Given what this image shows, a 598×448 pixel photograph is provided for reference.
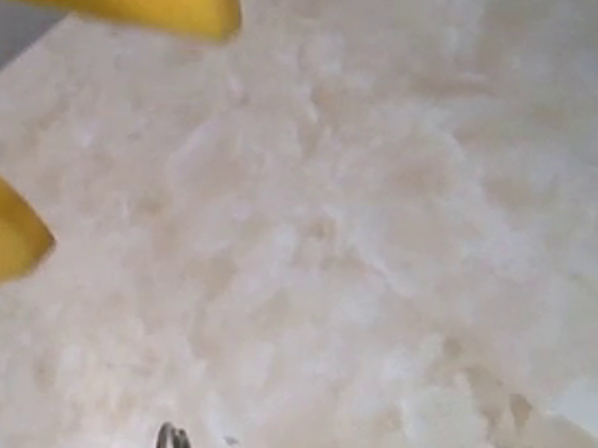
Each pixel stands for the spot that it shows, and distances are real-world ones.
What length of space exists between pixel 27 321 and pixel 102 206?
0.273 feet

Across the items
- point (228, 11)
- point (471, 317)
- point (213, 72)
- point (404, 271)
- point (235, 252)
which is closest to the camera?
point (228, 11)

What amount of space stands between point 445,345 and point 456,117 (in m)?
0.123

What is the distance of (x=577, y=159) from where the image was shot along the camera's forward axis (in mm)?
383

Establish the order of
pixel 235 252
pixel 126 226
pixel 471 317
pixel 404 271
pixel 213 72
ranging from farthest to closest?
pixel 213 72, pixel 126 226, pixel 235 252, pixel 404 271, pixel 471 317

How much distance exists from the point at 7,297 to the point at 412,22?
0.931 ft

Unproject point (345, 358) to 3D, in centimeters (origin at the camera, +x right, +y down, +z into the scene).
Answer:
(1.9, 5.7, 37.2)

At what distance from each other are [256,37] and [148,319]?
203 mm

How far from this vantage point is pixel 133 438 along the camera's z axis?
395 mm

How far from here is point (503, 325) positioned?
1.154 ft

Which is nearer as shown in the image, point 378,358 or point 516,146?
point 378,358

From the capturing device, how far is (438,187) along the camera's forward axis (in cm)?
40.6

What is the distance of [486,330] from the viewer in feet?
1.159

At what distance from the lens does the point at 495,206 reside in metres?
0.386

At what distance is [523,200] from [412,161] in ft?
0.197

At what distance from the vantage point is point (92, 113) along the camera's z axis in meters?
0.576

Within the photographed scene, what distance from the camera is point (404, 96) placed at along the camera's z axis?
17.76 inches

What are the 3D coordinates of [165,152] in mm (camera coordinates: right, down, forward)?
(-81, -43, 512)

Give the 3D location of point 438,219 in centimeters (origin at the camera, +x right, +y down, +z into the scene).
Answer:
(6.1, -0.2, 39.5)

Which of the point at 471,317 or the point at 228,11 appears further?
the point at 471,317

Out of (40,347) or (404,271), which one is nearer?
(404,271)

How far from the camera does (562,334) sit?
13.35 inches

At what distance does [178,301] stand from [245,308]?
0.138ft
